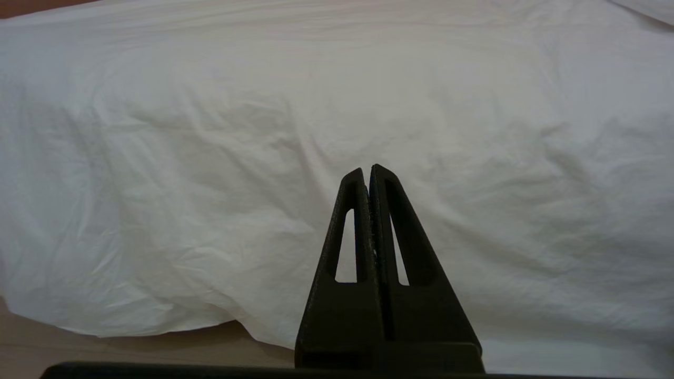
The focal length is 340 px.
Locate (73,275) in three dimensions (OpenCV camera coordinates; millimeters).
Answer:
(-398, 124, 512)

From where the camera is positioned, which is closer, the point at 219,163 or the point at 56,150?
the point at 219,163

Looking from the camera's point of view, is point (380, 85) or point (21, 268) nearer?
point (380, 85)

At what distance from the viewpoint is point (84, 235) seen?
500 mm

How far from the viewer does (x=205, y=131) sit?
441 millimetres

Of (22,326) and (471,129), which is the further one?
(22,326)

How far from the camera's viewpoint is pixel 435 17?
590mm

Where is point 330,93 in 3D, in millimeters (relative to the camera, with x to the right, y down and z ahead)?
(-10, -126, 433)

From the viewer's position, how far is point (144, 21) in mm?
632

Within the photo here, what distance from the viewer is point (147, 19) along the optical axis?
25.44 inches

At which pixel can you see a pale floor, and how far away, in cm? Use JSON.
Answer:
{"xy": [131, 352], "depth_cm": 75.4}

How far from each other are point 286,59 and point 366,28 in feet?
0.506

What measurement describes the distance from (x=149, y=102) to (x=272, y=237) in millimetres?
240

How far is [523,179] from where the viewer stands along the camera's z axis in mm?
401

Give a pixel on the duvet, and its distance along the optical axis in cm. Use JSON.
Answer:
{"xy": [210, 158], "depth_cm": 44.6}

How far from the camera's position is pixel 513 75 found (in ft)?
1.409

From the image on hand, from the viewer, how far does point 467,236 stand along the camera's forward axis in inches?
16.51

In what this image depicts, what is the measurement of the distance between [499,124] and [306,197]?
0.249 metres

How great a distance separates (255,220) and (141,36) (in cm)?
36.5
